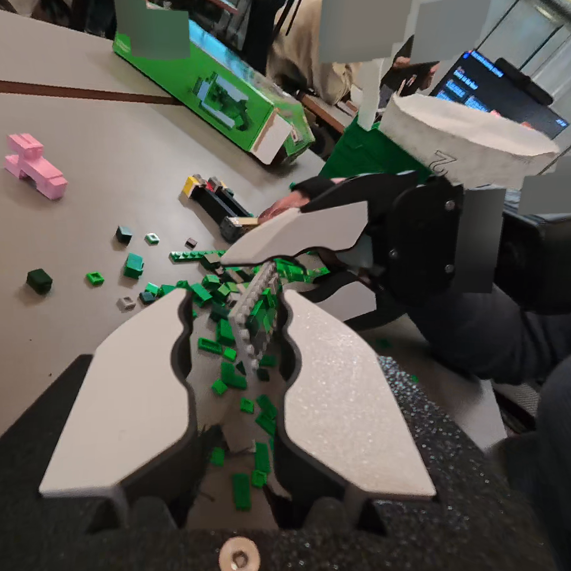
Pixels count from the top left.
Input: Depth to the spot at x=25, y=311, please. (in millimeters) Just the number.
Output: 160
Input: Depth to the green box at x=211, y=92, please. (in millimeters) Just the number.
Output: 539
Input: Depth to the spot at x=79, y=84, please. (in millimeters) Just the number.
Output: 388
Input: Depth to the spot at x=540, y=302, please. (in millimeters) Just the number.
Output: 168
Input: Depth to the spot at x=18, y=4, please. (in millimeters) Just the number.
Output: 1956
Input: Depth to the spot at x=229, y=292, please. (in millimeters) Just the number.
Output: 266
